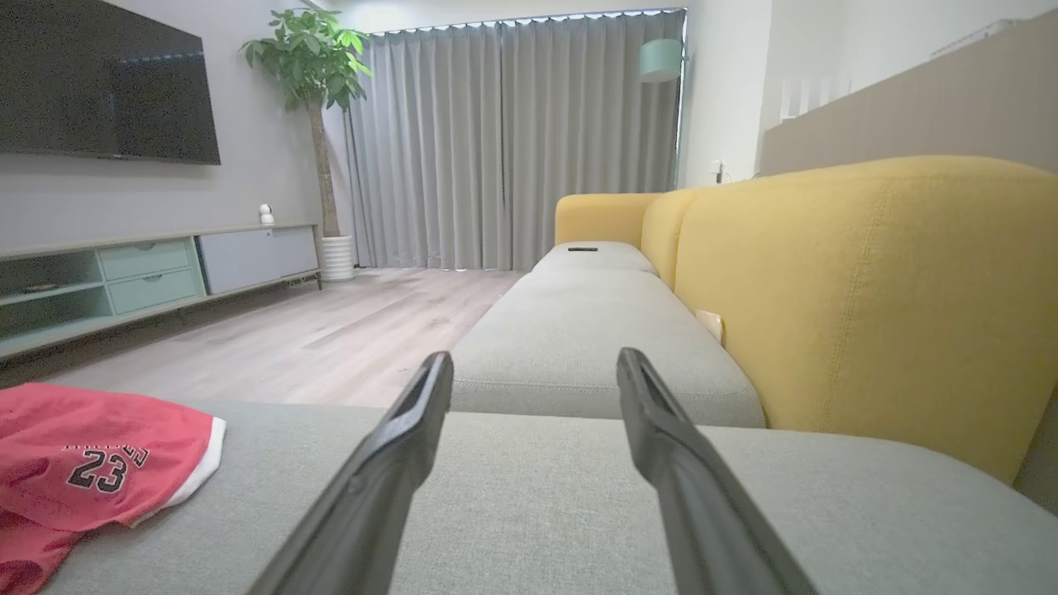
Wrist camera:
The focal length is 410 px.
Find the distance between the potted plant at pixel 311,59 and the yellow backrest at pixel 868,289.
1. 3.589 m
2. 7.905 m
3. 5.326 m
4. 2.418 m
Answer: 1
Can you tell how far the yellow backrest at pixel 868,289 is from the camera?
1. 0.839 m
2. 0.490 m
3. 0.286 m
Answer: 2
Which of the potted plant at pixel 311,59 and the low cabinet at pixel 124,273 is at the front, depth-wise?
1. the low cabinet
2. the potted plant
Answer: 1
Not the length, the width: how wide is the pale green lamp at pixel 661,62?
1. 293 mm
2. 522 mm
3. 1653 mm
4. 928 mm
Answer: 1
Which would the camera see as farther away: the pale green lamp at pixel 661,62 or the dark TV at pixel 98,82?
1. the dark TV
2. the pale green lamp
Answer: 2
